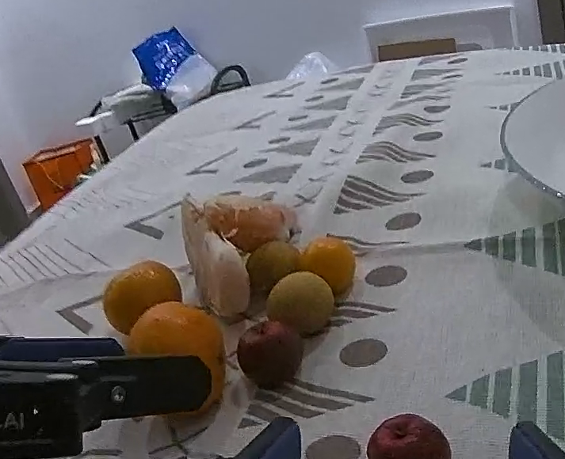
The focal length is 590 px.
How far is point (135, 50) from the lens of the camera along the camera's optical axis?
1.91 m

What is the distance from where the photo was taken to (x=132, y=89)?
2084 millimetres

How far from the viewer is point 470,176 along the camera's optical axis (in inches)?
12.28

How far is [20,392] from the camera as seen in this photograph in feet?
0.41

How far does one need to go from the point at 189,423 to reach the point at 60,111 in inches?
101.91

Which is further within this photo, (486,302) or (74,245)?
(74,245)

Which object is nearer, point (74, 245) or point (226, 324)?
point (226, 324)

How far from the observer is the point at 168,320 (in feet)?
0.72

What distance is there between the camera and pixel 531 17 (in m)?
1.54

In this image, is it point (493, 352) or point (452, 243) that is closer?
point (493, 352)

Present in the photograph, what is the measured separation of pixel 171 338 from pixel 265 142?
0.27 m

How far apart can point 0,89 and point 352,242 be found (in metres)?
2.84

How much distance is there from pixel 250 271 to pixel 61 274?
0.571ft

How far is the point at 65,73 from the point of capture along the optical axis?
2.40 meters

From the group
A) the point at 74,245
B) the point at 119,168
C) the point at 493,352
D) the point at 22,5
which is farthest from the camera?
the point at 22,5

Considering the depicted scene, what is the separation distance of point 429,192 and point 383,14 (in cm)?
158.8

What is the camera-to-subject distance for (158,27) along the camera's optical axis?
210.5 centimetres

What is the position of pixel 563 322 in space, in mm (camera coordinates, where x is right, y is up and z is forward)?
(103, -34, 199)

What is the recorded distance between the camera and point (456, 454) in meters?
0.17

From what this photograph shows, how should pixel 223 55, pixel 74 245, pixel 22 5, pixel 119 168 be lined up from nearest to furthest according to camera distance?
pixel 74 245 → pixel 119 168 → pixel 223 55 → pixel 22 5

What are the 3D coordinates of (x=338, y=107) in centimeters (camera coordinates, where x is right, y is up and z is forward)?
(4.5, 10.4, 49.2)

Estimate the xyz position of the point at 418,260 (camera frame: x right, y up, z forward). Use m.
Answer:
(0.061, -0.014, 0.262)

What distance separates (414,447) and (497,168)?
0.660 feet
